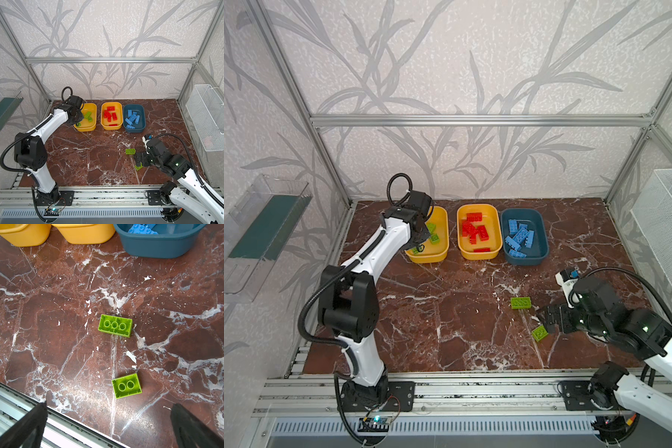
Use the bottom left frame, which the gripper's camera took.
Question: Work out how far the gripper fingertips are from the smaller loose green brick at pixel x=126, y=385.
[A] 14.9 centimeters
[B] 8.2 centimeters
[C] 4.5 centimeters
Answer: [A]

